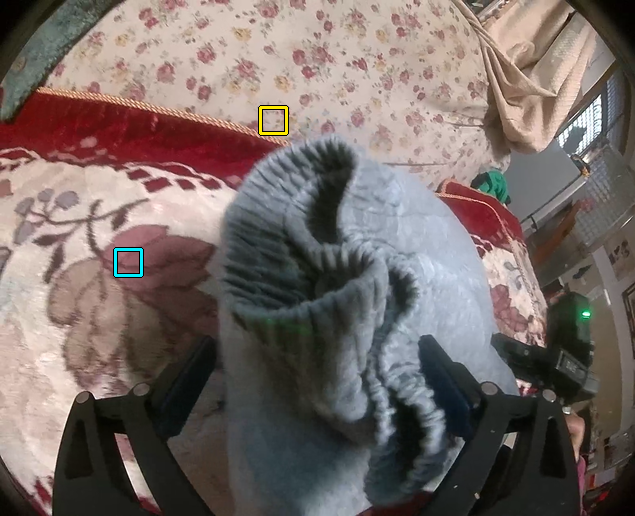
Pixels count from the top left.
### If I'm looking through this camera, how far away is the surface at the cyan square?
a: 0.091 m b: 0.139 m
b

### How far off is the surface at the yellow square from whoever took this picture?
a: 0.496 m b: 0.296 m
b

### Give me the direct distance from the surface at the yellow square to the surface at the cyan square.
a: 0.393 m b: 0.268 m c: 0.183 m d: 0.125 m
b

